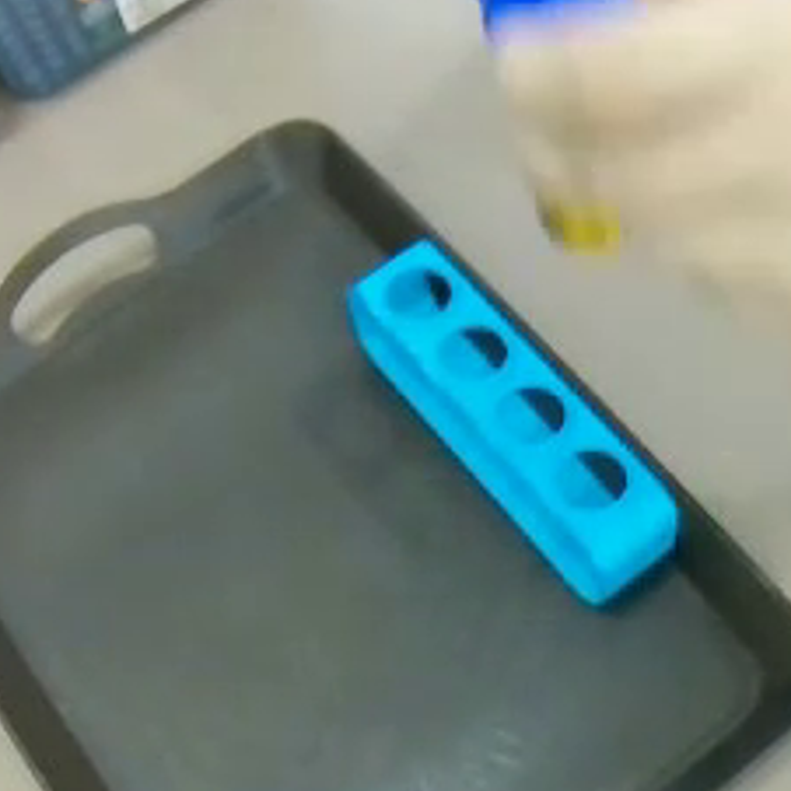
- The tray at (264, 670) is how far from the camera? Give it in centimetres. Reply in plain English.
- The tray at (264, 670) is at a depth of 53.7 centimetres.
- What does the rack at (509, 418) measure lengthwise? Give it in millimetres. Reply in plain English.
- The object referred to as the rack at (509, 418) is roughly 178 millimetres long.
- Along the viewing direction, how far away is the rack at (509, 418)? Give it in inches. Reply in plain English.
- The range from the camera to the rack at (509, 418) is 20.0 inches.
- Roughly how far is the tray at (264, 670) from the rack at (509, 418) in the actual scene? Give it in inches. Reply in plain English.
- The actual distance between the tray at (264, 670) and the rack at (509, 418) is close to 5.9 inches.
